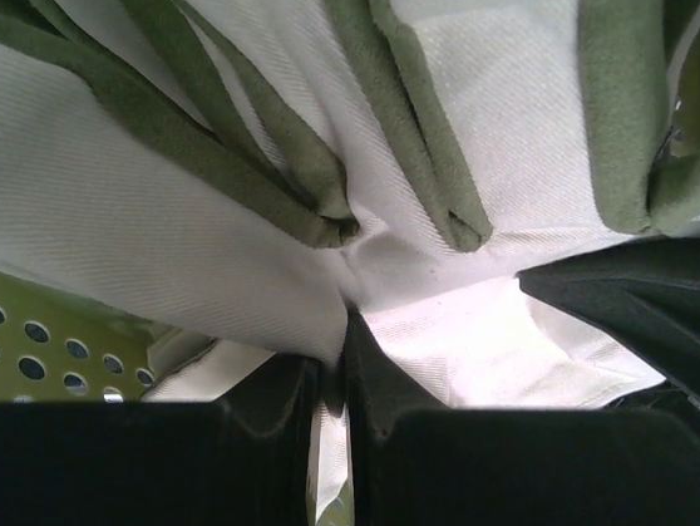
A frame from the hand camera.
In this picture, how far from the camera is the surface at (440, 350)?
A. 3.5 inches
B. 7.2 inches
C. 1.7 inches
B.
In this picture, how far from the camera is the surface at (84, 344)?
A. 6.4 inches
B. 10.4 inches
A.
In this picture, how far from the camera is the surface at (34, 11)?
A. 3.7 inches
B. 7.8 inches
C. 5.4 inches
A.
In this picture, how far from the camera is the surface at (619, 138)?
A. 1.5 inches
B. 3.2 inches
B.
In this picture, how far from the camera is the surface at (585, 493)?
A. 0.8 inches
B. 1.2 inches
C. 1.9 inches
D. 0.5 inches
B.
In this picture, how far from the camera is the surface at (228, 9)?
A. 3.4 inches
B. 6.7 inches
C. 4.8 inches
A.
